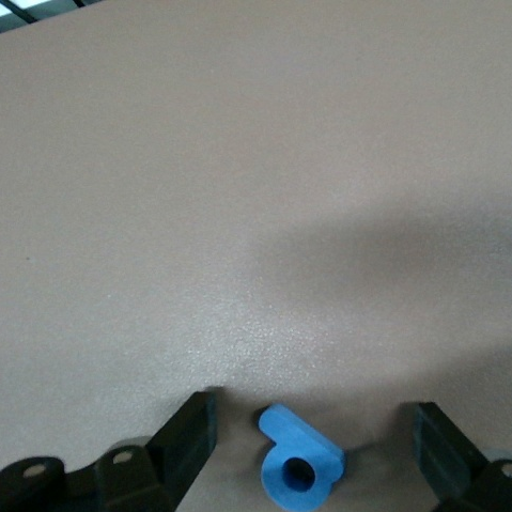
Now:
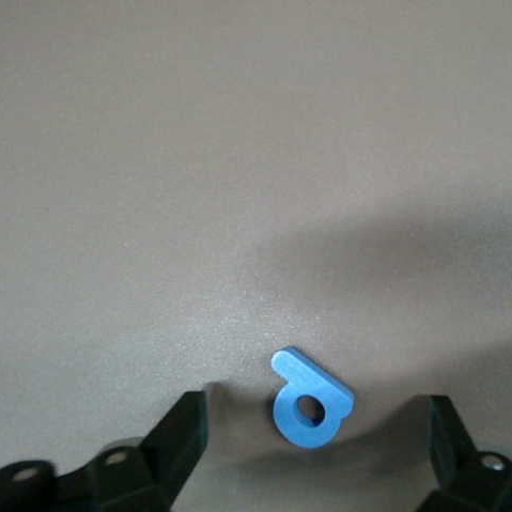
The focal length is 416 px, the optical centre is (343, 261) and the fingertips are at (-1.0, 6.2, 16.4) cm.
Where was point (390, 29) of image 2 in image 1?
[383, 46]
